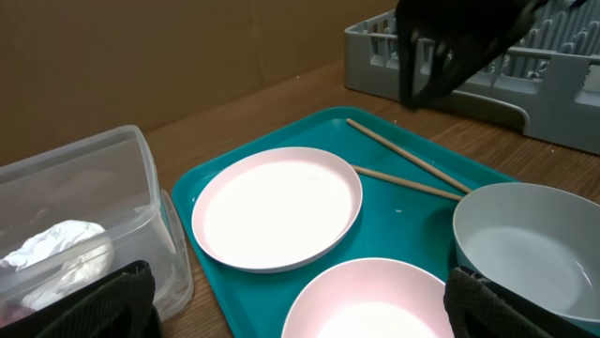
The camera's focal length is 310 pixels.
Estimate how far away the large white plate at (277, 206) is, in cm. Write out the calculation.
Real size ≈ 18.2 cm
Edges: (193, 231), (361, 189)
Apparent size = √((361 − 193)² + (231 − 189)²) = 173 px
Distance = focal length × real size / apparent size = 310 × 18.2 / 173 = 32.6 cm
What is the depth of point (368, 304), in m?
0.23
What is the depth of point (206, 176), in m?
0.41
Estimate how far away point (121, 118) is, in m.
0.54
